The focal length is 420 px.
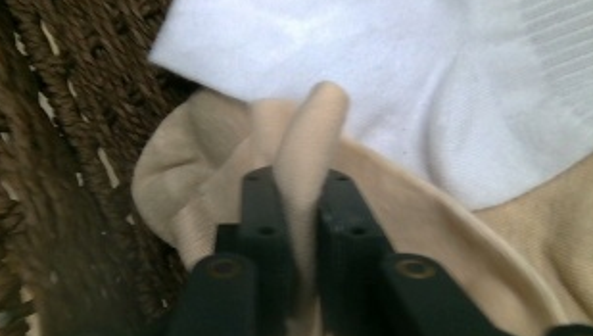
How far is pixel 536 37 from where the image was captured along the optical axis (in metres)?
0.118

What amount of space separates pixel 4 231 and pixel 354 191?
0.081 meters

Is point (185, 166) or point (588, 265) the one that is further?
point (185, 166)

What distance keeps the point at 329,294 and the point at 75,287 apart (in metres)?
0.068

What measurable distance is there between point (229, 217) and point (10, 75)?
0.077 meters

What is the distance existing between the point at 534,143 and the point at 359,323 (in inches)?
2.79

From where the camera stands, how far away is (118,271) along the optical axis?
0.415 ft

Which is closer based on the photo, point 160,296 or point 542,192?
point 542,192

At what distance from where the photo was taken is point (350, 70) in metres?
0.126

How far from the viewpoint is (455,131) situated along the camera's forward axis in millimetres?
119

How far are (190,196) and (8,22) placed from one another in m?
0.093

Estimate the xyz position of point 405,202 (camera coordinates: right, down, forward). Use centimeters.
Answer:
(2.5, 0.8, 9.8)

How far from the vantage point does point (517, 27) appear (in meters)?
0.119

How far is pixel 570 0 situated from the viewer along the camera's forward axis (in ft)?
0.378

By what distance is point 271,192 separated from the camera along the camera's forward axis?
0.092 m

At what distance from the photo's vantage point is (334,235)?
0.078 metres

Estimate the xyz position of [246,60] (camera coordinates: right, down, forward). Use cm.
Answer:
(-1.5, -3.2, 12.3)

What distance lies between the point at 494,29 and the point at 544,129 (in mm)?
31

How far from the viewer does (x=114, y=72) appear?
0.141 meters

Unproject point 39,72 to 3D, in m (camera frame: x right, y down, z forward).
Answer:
(-0.091, -0.034, 0.140)
